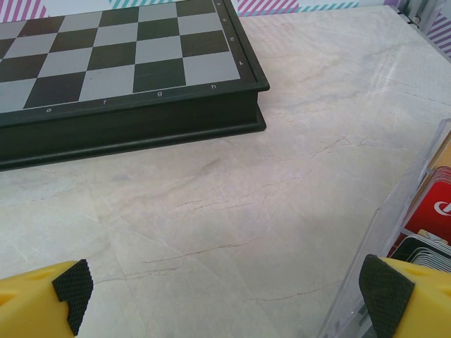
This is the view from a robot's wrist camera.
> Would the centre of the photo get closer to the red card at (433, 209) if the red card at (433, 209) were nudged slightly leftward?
Yes.
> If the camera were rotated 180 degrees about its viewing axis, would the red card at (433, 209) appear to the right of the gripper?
No.
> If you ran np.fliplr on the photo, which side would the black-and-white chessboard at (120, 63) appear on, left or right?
Right.
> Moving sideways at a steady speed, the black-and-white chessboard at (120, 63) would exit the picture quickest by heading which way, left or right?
Left.
